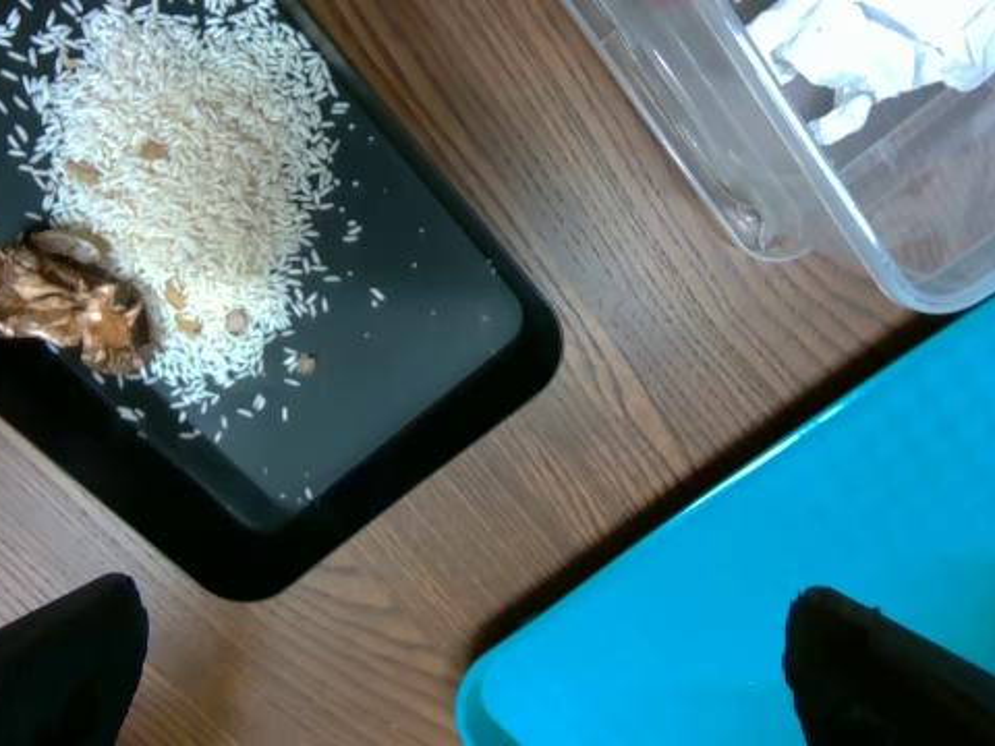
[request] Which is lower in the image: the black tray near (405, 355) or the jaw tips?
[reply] The jaw tips.
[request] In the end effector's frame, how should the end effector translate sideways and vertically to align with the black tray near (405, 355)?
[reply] 28 millimetres left, then 49 millimetres down.
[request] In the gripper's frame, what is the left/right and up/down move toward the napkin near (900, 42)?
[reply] 149 millimetres right, then 74 millimetres up.
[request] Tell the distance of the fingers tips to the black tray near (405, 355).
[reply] About 205 millimetres.
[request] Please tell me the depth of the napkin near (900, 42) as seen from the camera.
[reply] About 231 millimetres.
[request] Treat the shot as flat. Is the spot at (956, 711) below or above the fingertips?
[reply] Below.
